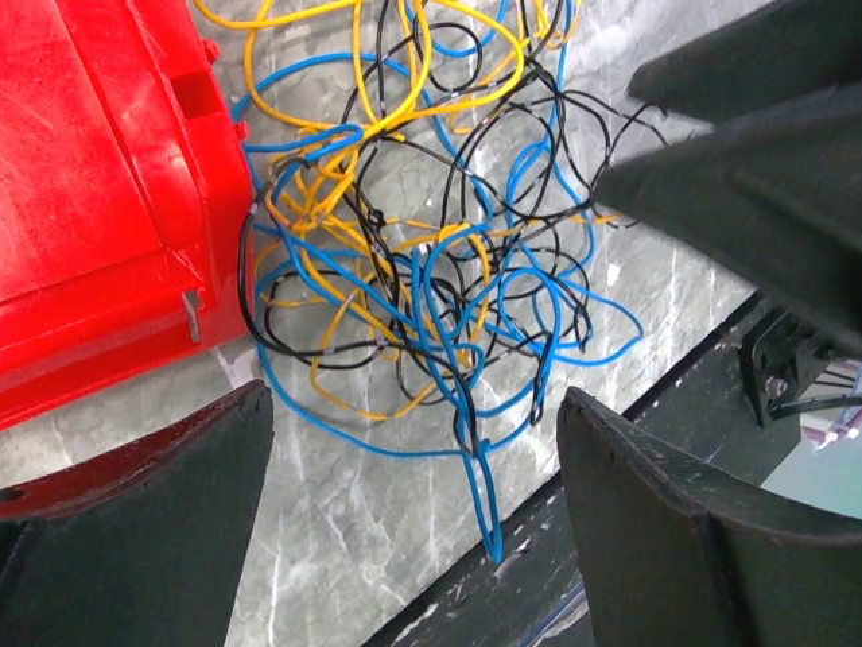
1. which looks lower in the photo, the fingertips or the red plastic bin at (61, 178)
In the photo, the fingertips appear lower than the red plastic bin at (61, 178).
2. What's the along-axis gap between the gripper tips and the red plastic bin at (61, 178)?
Looking down the gripper's axis, the fingertips are behind the red plastic bin at (61, 178) by 4.5 cm.
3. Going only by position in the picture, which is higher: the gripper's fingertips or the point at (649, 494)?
The gripper's fingertips are higher in the picture.
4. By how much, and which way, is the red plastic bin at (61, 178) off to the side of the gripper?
The horizontal offset in the image from the tool tip to the red plastic bin at (61, 178) is 9.5 cm left.
